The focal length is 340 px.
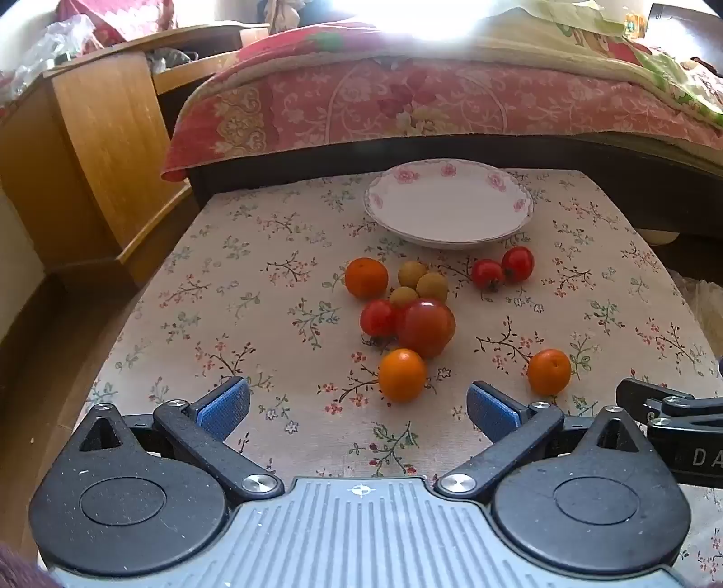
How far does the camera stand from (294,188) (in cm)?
45.4

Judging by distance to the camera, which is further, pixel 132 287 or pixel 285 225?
pixel 132 287

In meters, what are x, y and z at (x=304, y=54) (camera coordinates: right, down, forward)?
(-0.075, -0.340, 0.361)

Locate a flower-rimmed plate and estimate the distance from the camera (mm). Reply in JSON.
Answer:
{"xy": [520, 213], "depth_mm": 315}

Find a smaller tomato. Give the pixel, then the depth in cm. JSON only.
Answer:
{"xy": [377, 318], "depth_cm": 24.5}

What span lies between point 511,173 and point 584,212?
0.402 feet

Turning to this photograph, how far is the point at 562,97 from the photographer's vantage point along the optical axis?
34.7cm

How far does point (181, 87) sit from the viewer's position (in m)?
0.803

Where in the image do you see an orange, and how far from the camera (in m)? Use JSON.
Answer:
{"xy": [366, 277], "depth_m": 0.275}

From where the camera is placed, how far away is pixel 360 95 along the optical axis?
39.3cm

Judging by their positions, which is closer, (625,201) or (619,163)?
(619,163)

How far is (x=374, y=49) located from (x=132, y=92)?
0.702m

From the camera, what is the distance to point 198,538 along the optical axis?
3.9 cm

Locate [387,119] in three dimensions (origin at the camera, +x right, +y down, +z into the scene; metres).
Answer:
(0.036, -0.251, 0.407)

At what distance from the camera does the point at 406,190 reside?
0.389 metres

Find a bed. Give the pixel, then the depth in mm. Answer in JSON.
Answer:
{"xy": [407, 104], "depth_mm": 394}

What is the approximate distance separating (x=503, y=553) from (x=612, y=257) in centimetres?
35.9

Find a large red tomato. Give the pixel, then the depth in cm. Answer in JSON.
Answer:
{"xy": [427, 327], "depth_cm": 22.2}

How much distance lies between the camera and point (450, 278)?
29.7cm

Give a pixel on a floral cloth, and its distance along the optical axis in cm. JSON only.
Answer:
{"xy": [253, 290], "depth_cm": 31.6}

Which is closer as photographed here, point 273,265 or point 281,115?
point 273,265

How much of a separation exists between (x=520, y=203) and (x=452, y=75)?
0.685ft

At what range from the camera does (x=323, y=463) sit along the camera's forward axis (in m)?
0.195
